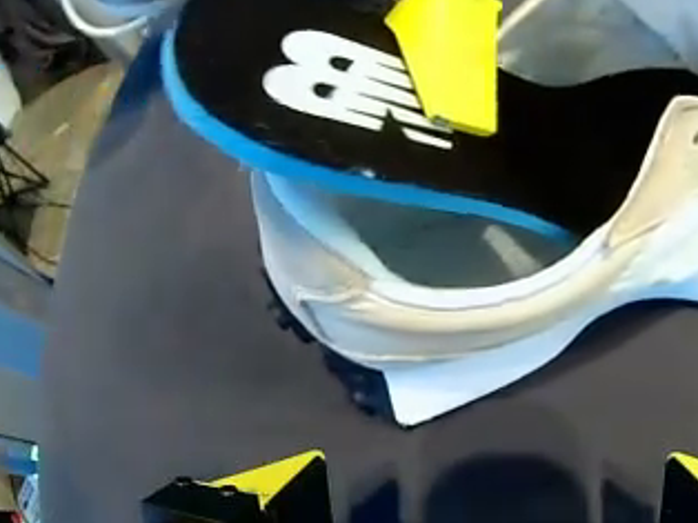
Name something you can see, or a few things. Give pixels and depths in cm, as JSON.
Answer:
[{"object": "black insole", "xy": [341, 101], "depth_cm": 8.7}]

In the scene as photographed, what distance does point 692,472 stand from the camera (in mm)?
75

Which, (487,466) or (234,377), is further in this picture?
(234,377)

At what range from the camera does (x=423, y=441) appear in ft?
0.598

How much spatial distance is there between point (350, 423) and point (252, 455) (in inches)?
2.05

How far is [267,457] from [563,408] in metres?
0.134

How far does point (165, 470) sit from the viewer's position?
0.711 ft

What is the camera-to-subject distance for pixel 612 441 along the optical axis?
156mm

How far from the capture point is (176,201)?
28.7 cm

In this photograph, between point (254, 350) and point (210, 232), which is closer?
point (254, 350)

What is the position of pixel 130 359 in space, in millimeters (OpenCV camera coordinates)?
(-133, 52, 251)

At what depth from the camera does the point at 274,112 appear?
0.078m

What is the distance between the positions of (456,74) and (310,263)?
57 mm

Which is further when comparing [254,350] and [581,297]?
[254,350]

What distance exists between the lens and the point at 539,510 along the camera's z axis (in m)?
0.155

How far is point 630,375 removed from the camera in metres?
0.164

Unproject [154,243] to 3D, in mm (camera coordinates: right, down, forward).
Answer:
(-125, -12, 279)

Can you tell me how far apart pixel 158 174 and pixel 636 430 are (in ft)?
1.045
